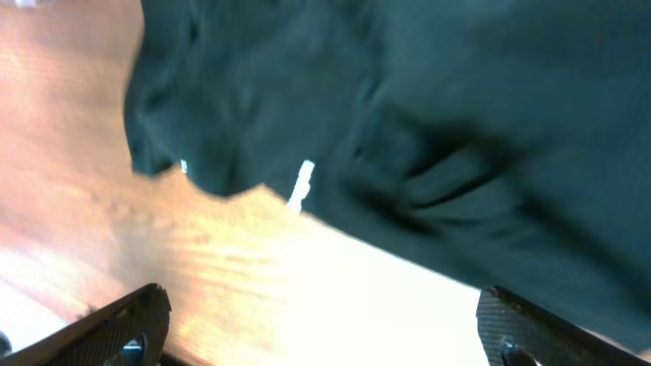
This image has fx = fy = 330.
Under 290 millimeters from my fingertips to the black fabric at <462, 107>? True or false?
=> True
